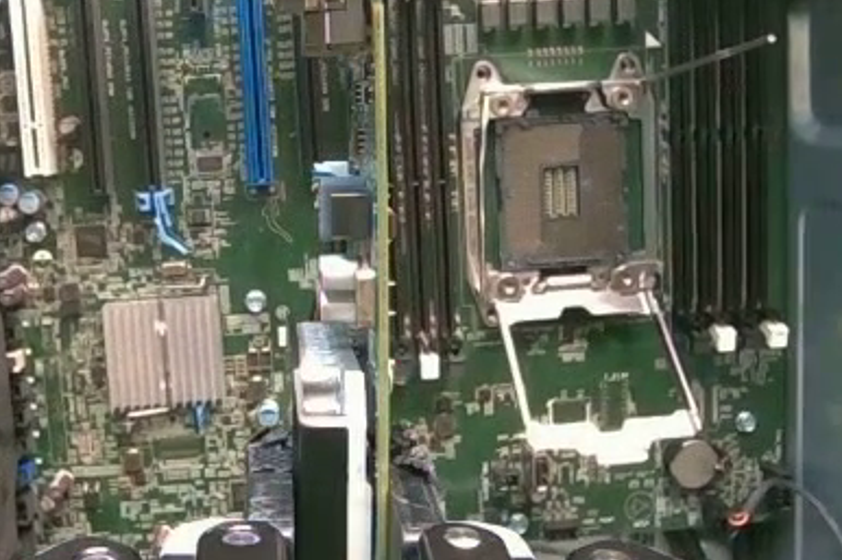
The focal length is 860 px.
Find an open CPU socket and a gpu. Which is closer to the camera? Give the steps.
Open CPU socket: at (559, 188), depth ~ 33.3 cm
Gpu: at (332, 482), depth ~ 12.6 cm
Compare the depths: 12.6 < 33.3
Answer: gpu
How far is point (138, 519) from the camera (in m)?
0.34
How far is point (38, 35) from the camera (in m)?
0.31
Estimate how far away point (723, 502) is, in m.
0.35
